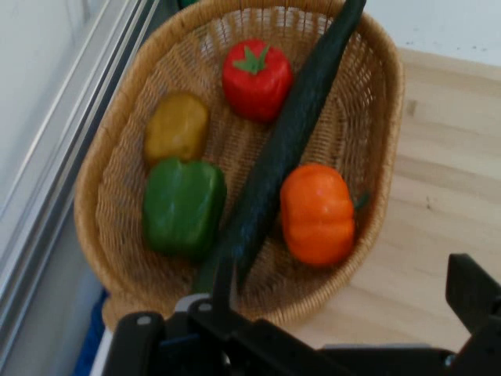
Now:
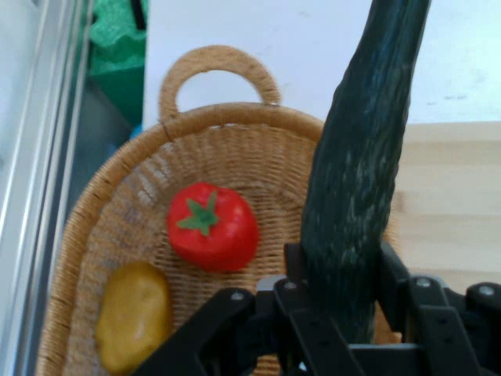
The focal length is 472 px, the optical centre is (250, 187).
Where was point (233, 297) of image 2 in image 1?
on the gripper
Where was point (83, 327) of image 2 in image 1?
[135, 127]
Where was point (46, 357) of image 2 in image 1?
[106, 129]
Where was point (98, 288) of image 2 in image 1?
[151, 106]
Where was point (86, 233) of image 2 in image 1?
[156, 59]
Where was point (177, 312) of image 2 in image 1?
[208, 145]
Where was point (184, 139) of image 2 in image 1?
[251, 11]
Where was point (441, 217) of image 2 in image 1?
[443, 125]
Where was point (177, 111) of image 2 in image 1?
out of view
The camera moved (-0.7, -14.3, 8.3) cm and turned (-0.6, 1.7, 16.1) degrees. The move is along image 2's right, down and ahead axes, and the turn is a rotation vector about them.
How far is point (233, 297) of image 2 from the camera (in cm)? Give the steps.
Match in image 1: it moves with the camera, so can't triangulate
Depth: about 13.4 cm
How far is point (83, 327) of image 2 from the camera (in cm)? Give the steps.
Match in image 1: (135, 127)
Lens distortion: small
Corrected for the turn = (135, 127) rotated by (0.6, -1.7, -16.1) degrees = (107, 158)
Parallax in y = 158 - 327 = -169 px
Pixels from centre = 158 - 187 = -29 px
Depth = (focal length * move down - pixels from centre * move ahead) / parallax = (472 * (-14.3) - (-29) * 8.3) / (-169) = (-6749.6 - (-240.7)) / (-169) = -6508.9 / (-169) = 38.5 cm
